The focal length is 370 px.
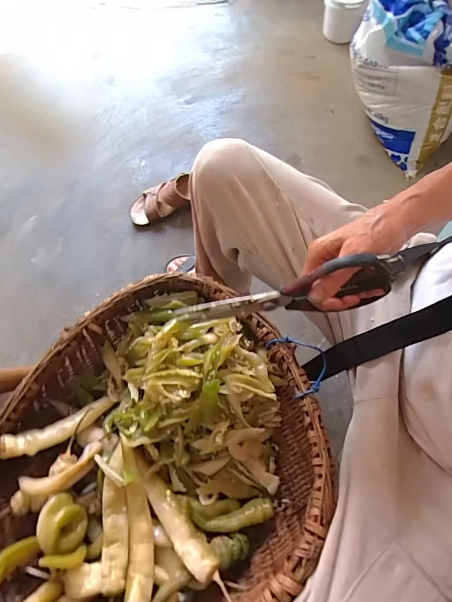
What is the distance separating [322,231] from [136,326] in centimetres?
26.6

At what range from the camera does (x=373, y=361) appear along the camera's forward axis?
16.87 inches

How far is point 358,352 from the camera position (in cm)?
43.9

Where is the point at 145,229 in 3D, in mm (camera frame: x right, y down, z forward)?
(-215, -196, 976)

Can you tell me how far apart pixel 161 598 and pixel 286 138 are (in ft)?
3.618

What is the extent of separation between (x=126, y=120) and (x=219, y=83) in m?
0.372

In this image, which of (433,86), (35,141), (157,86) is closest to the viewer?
(433,86)

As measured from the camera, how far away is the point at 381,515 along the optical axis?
36.8 centimetres

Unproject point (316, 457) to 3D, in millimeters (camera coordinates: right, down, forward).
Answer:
(94, 157, 393)

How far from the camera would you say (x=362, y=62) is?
94.4 cm

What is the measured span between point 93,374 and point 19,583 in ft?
0.699

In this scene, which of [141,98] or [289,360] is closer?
[289,360]

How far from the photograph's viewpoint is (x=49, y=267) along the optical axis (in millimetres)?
937

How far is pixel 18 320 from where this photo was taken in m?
0.896

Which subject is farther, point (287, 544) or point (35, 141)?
point (35, 141)

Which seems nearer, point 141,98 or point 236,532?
point 236,532

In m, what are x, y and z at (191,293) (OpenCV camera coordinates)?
(-0.045, -0.013, 0.487)

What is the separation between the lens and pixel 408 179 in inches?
40.63

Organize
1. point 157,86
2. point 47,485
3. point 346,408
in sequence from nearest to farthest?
point 47,485 < point 346,408 < point 157,86

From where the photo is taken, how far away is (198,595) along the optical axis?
1.382 feet

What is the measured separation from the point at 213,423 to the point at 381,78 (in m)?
1.005

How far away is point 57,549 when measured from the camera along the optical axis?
1.272 feet

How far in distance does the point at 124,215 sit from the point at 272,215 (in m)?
0.705
